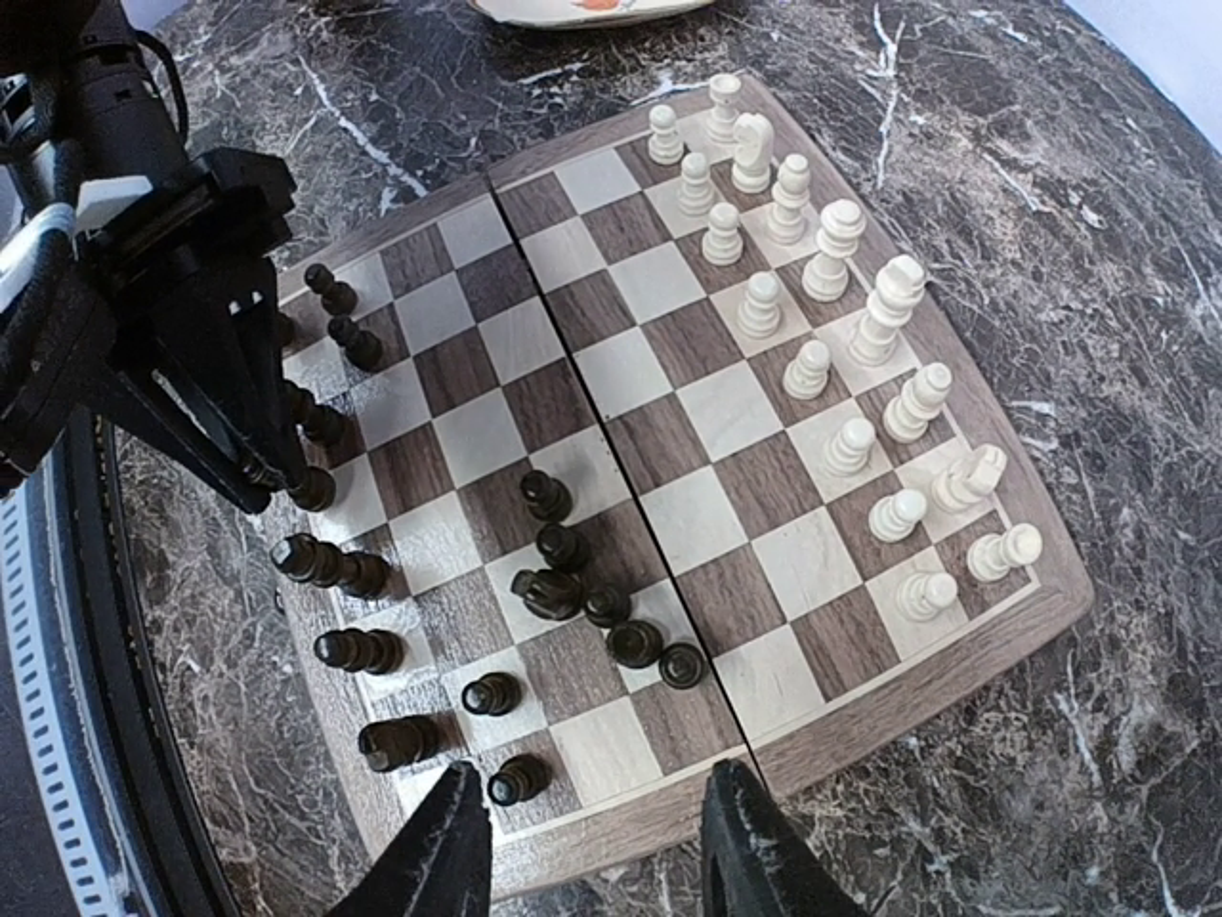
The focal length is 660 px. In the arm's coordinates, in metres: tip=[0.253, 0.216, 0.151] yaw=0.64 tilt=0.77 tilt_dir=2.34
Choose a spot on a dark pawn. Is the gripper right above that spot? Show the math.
Dark pawn: at (337, 295)
Spot straight below the gripper: (639, 728)
Offset right in the picture ~ -0.126 m
Offset up in the picture ~ 0.169 m
Picture right, in the arm's axes = (cos(yaw), sin(yaw)) = (cos(0.64), sin(0.64)) = (0.802, 0.597)
Picture up, in the arm's axes = (-sin(yaw), cos(yaw)) = (-0.597, 0.802)
Move = offset right * picture right + offset up * picture up = -0.126 * (0.802, 0.597) + 0.169 * (-0.597, 0.802) = (-0.202, 0.060) m
New position = tip + move = (0.253, 0.216) + (-0.202, 0.060) = (0.051, 0.276) m
Length of the move = sqrt((-0.202)**2 + 0.060**2) = 0.211 m
Lined up (within 0.02 m)? 0.211 >= 0.02, so no
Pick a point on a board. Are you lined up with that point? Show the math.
Board: at (566, 342)
Spot straight below the gripper: (639, 728)
Offset right in the picture ~ -0.026 m
Offset up in the picture ~ 0.141 m
Picture right, in the arm's axes = (cos(yaw), sin(yaw)) = (cos(0.64), sin(0.64)) = (0.802, 0.597)
Picture up, in the arm's axes = (-sin(yaw), cos(yaw)) = (-0.597, 0.802)
Move = offset right * picture right + offset up * picture up = -0.026 * (0.802, 0.597) + 0.141 * (-0.597, 0.802) = (-0.105, 0.098) m
New position = tip + move = (0.253, 0.216) + (-0.105, 0.098) = (0.148, 0.314) m
Length of the move = sqrt((-0.105)**2 + 0.098**2) = 0.144 m
Lined up (within 0.02 m)? 0.144 >= 0.02, so no
